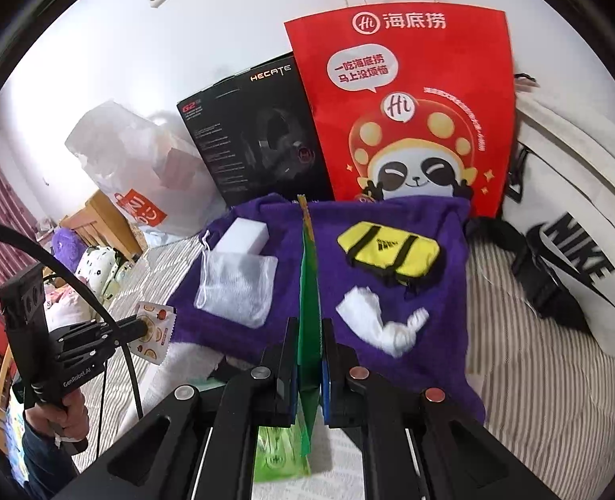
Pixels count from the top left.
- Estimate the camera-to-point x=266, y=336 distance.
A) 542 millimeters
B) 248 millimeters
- B
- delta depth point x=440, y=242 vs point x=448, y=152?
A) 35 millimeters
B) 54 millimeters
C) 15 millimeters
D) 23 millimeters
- A
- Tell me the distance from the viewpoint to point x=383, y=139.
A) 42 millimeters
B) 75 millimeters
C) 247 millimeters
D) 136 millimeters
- C
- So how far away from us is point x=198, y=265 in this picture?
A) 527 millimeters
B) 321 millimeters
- B
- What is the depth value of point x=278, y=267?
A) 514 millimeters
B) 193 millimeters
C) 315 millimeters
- C
